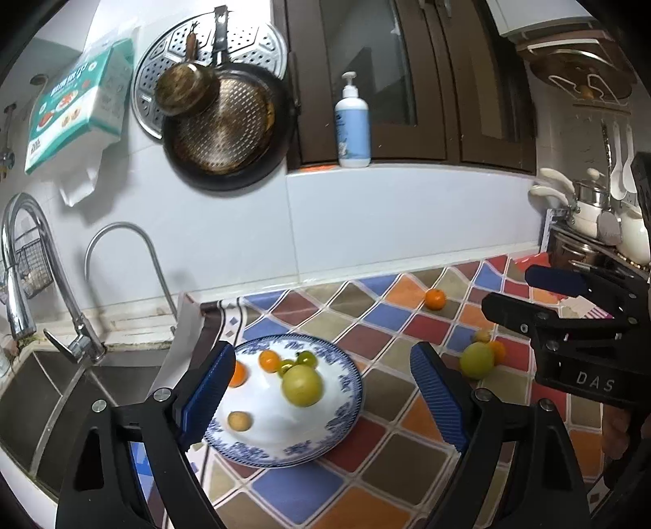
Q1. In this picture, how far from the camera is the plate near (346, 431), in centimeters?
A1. About 22.6 centimeters.

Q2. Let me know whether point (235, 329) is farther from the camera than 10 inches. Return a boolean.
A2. True

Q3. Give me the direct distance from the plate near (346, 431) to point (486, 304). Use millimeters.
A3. About 191 millimeters.

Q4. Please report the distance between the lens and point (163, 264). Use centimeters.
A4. About 42.1 centimeters.

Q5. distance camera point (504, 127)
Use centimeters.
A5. About 46.6 centimeters.

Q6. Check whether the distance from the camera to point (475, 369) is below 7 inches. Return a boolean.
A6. False

